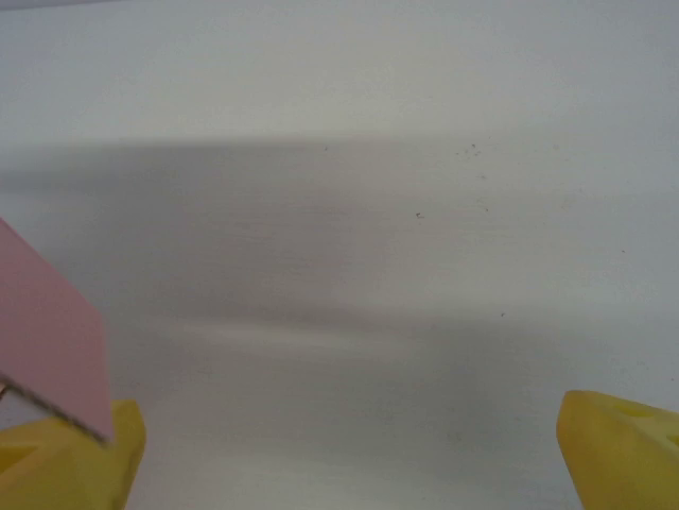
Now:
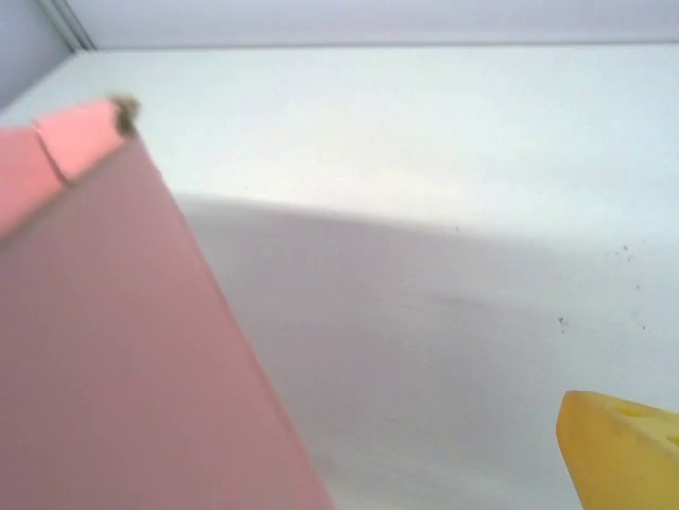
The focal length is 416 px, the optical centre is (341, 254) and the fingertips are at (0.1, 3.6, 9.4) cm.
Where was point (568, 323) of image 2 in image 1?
[424, 217]
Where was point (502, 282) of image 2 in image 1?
[366, 190]
